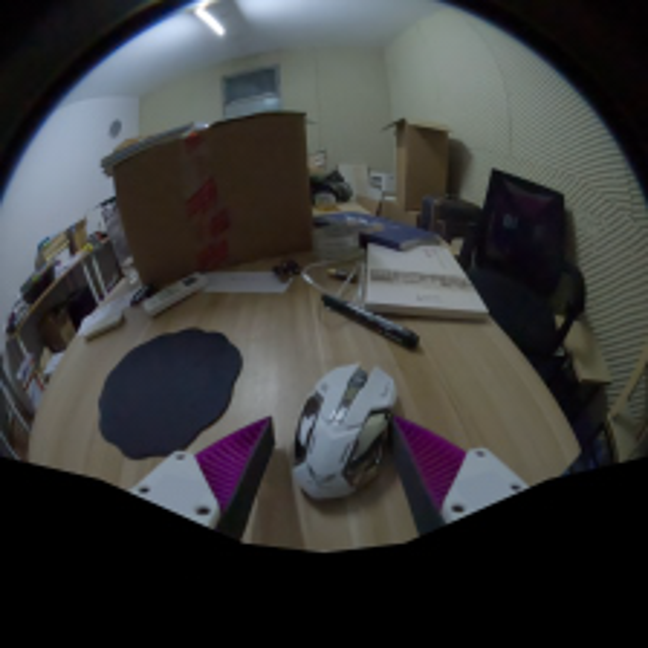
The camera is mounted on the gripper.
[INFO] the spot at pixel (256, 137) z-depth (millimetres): 364
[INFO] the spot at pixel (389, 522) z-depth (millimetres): 132
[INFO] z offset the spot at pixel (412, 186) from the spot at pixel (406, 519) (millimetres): 1617
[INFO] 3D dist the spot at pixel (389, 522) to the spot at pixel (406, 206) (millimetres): 2161
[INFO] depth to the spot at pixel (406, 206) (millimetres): 1873
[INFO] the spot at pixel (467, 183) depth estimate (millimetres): 1576
